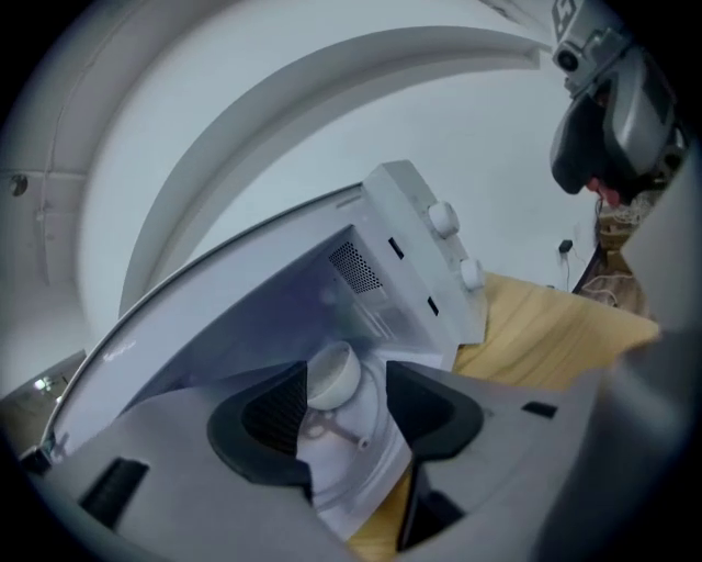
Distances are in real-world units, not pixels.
the spot at (x=403, y=345) to the spot at (x=219, y=289) dist ... 20.7 cm
the spot at (x=464, y=192)–the spot at (x=352, y=380) distance ... 63.5 cm
Distance (the spot at (x=462, y=203), the spot at (x=229, y=175)) ... 82.7 cm
the spot at (x=219, y=289) distance to camera ... 7.7 cm
depth to the spot at (x=352, y=380) ... 18.6 cm
depth of the spot at (x=419, y=280) ... 17.0 cm
depth reading for the spot at (x=462, y=203) ... 46.9 cm
the spot at (x=403, y=345) depth ... 20.6 cm
